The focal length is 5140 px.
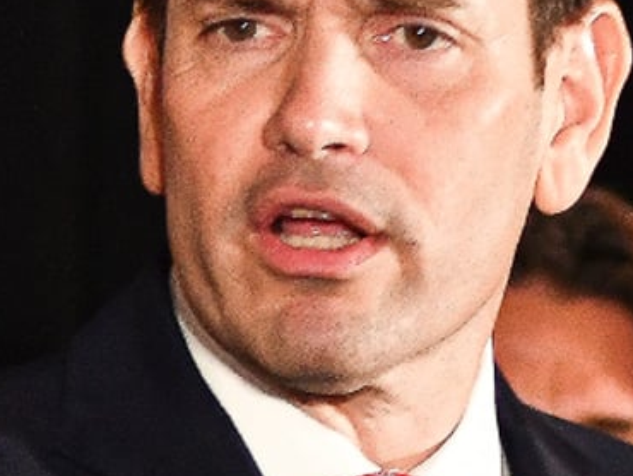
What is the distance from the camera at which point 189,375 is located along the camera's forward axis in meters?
5.05

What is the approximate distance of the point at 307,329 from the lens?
486 cm

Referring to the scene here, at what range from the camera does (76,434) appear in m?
4.93

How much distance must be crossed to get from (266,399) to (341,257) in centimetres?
23

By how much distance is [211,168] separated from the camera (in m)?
4.96

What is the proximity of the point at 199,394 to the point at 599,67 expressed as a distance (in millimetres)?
818

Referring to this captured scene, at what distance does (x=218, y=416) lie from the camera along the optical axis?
4.99m

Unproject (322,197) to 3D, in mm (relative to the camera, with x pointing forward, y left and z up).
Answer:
(4840, -6, 38)

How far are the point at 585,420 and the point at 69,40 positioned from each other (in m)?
1.23

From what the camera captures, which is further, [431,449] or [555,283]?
[555,283]

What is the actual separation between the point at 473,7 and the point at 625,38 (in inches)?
23.2

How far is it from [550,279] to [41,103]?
1.21 metres

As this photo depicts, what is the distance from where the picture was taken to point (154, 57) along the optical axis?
538 cm

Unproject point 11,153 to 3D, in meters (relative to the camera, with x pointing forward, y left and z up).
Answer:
(6.82, 0.40, 0.11)

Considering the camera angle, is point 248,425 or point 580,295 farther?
point 580,295

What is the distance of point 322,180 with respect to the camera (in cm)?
484

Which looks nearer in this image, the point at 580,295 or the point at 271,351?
the point at 271,351

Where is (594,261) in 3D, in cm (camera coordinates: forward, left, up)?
(782, -42, -4)

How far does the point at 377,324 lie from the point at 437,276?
0.10 m

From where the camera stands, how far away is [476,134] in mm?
5076

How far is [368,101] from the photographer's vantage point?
494 centimetres
